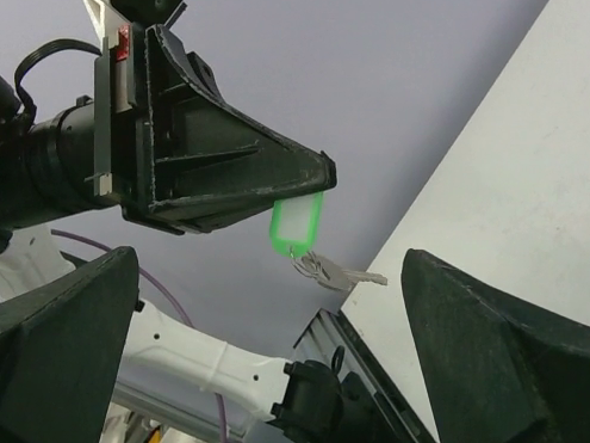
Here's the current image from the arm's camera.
Question: Could you check which is nearer to the camera, the surface at (395, 22) or the surface at (141, 134)?
Answer: the surface at (141, 134)

Question: Now find how far the surface at (62, 336) is from the surface at (73, 168). I need it in centimeters. Round it. Spell it out.
Answer: seventeen centimetres

Question: Tell me the distance from the viewpoint to the surface at (68, 263). I need it in centimeters. Round it. Spell it out.
Answer: forty-seven centimetres

Question: Checking: how far is the surface at (73, 168) from my camera right now? I need it in centimeters. Round it. Spell it out.
Answer: twenty-four centimetres

Question: quick q: the surface at (62, 336) farther from cam than the surface at (417, 331)? Yes or no?
Answer: no

Question: What distance is the surface at (390, 120) from the camera at? I need it in centimeters. Round it. Spell it out.
Answer: eighty-two centimetres

